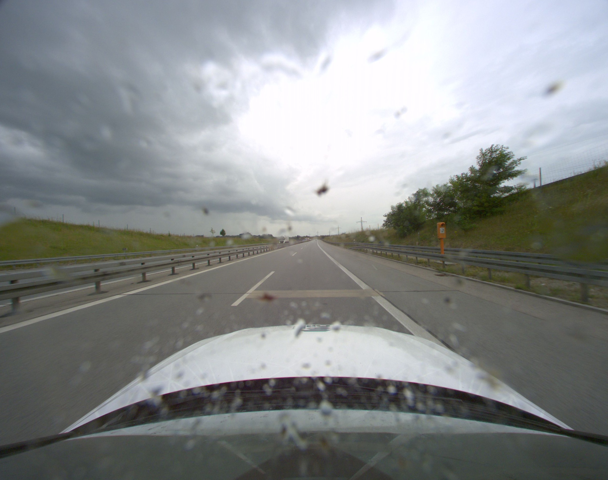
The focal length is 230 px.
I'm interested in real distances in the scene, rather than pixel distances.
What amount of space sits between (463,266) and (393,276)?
11.7 feet

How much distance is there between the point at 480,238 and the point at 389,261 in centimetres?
545

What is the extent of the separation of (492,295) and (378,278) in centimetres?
356

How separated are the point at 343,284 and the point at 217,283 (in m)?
4.53

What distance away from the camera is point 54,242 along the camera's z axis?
2292cm

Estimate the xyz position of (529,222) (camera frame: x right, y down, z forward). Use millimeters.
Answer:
(11700, -825, 12037)

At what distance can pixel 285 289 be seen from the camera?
697 centimetres

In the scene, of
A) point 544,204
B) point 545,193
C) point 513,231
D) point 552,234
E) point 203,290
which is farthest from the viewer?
point 545,193

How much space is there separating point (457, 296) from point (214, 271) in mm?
10459

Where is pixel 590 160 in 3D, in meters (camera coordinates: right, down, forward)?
(16.66, -4.55, 13.40)

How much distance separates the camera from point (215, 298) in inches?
240

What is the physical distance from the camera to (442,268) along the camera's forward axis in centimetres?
1012

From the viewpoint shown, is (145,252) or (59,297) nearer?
(59,297)

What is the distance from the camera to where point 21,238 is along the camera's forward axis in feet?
68.6

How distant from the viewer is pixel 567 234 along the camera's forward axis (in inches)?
367

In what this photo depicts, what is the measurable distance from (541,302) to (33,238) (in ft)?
118

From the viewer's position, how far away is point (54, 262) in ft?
63.5

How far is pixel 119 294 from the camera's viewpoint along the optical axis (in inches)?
261

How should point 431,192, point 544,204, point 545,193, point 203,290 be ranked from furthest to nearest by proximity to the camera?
point 431,192 → point 545,193 → point 544,204 → point 203,290

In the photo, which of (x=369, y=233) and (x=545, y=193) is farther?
(x=369, y=233)

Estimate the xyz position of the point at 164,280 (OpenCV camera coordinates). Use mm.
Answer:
(-5841, 1665, 9240)

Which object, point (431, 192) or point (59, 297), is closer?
point (59, 297)

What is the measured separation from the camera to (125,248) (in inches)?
1041
